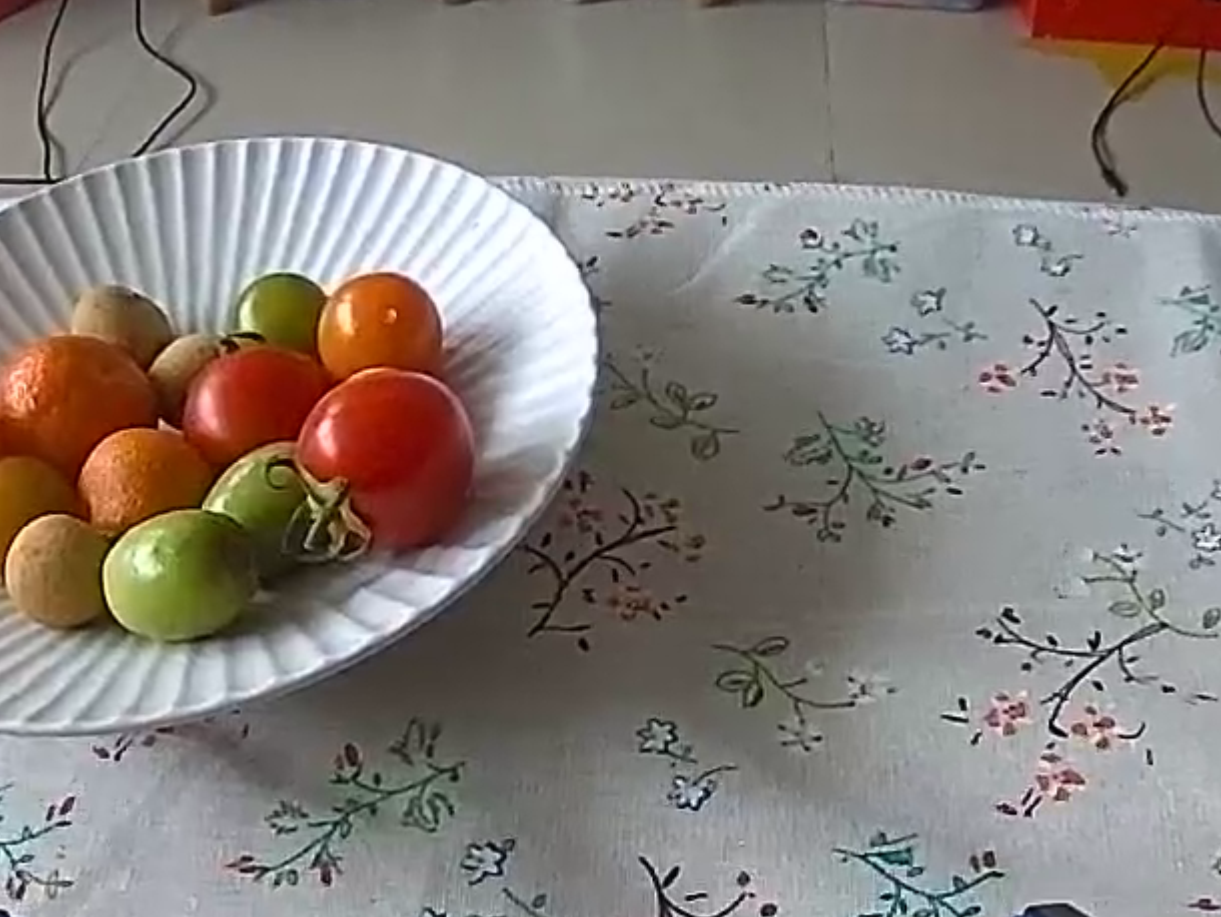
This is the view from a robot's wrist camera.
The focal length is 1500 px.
1. left or right: which way should the green tomato at (179, 573) move to be centred horizontally in the shot?
Right.
2. I need the image direction: is the white ribbed plate at (189, 221) up or down from the green tomato at (179, 573) in this shot?
Up.
3. Is the width of the green tomato at (179, 573) over 0.75 in?
Yep.
4. Which horizontal direction should the white ribbed plate at (189, 221) be moved so that it is in the centre of the image, not off to one side?
Right.
